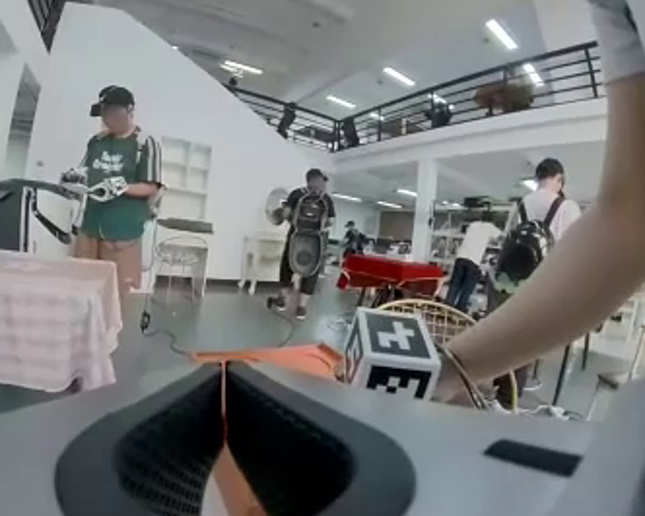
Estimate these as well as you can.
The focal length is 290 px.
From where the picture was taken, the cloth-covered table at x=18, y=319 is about 0.56 m away.
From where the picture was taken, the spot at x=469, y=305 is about 3.47 m away.
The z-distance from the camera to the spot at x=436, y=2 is 3.55 m.
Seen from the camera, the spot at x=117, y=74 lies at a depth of 2.28 m.
